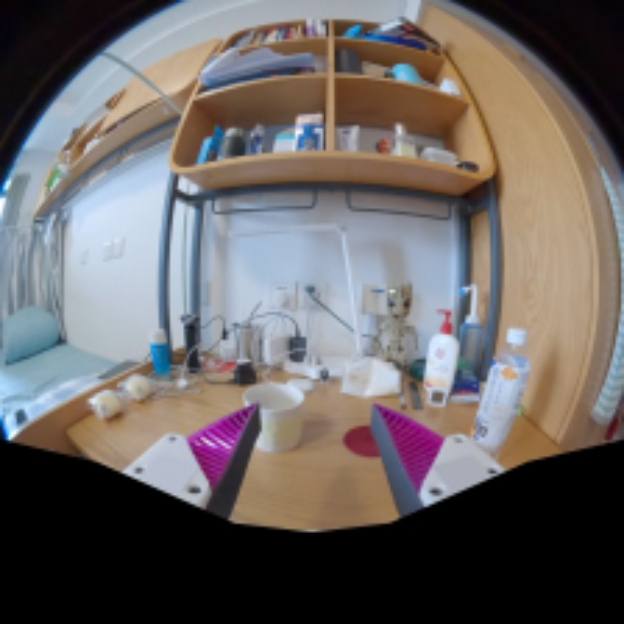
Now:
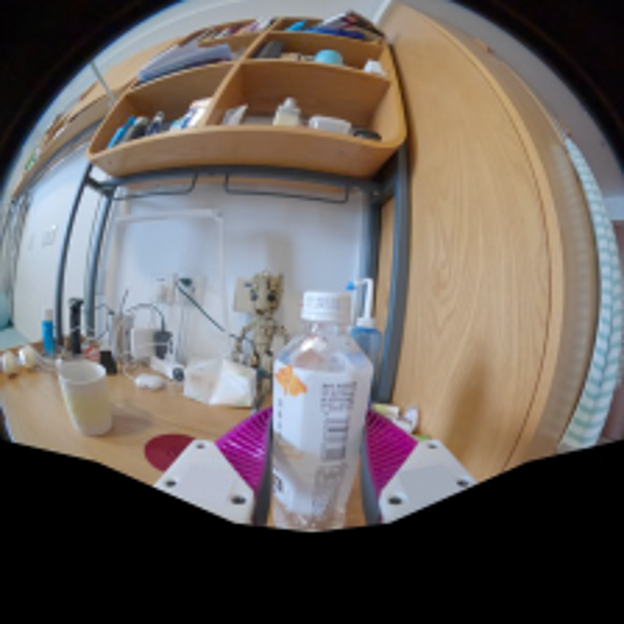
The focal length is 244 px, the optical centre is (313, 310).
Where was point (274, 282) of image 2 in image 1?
[407, 291]
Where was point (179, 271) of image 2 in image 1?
[300, 279]
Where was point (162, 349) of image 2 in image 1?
[301, 354]
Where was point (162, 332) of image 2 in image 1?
[297, 338]
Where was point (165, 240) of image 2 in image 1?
[281, 251]
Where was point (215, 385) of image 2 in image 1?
[369, 381]
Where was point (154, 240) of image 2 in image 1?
[268, 252]
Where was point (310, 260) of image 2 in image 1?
[418, 265]
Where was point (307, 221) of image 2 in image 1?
[412, 230]
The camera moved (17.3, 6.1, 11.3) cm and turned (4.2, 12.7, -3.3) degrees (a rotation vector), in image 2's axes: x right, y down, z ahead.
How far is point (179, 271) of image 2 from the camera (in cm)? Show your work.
In image 1: (300, 279)
Lens distortion: too large to triangulate
Estimated depth ≈ 58.4 cm
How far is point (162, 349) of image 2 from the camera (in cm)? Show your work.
In image 1: (301, 354)
Lens distortion: too large to triangulate
Estimated depth ≈ 49.0 cm
